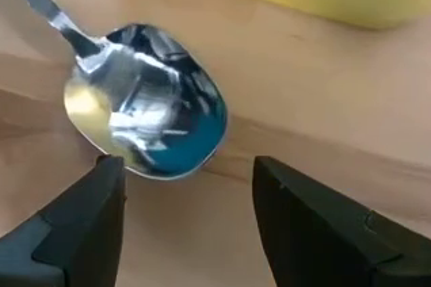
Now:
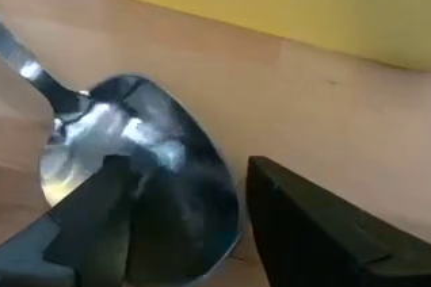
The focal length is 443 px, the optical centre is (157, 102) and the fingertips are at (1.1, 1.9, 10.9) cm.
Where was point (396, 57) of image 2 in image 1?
[346, 16]
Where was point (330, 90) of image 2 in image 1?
[296, 43]
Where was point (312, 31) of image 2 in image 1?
out of view
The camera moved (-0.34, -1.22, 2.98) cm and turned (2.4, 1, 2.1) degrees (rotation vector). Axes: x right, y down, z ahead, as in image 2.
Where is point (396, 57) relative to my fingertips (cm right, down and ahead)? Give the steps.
In image 1: (346, 16)
Lens distortion: small
With the camera's turn undone = (346, 16) rotated by (-2.4, -1, -2.1) degrees = (333, 29)
Parallax in x = 333 − 396 = -63 px
Pixels from centre = 333 − 157 = 176 px
Depth = (focal length × move right − pixels from centre × move ahead) ÷ parallax = (443 × (-0.34) − 176 × 2.98) ÷ (-63) = (-150.62 − 524.48) ÷ (-63) = -675.1 ÷ (-63) = 10.7 cm
Right of the camera = (x − centre x) × depth ÷ focal length = (396 − 157) × 10.7 ÷ 443 = 5.8 cm
Down from the camera = (y − centre y) × depth ÷ focal length = (57 − 102) × 10.7 ÷ 443 = -1.1 cm
Offset = (right, down, depth) − fingertips = (5.8, -1.1, 10.7) − (1.1, 1.9, 10.9) = (4.7, -3.0, -0.2) cm
Between the fingers? no
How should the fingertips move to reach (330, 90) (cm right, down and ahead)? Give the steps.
In image 1: (296, 43)
Lens distortion: small
With the camera's turn undone = (296, 43) rotated by (-2.4, -1, -2.1) degrees = (285, 57)
Parallax in x = 285 − 330 = -45 px
Pixels from centre = 285 − 157 = 128 px
Depth = (focal length × move right − pixels from centre × move ahead) ÷ parallax = (443 × (-0.34) − 128 × 2.98) ÷ (-45) = (-150.62 − 381.44) ÷ (-45) = -532.06 ÷ (-45) = 11.8 cm
Right of the camera = (x − centre x) × depth ÷ focal length = (330 − 157) × 11.8 ÷ 443 = 4.6 cm
Down from the camera = (y − centre y) × depth ÷ focal length = (90 − 102) × 11.8 ÷ 443 = -0.3 cm
Offset = (right, down, depth) − fingertips = (4.6, -0.3, 11.8) − (1.1, 1.9, 10.9) = (3.5, -2.2, 0.9) cm
Between the fingers? no
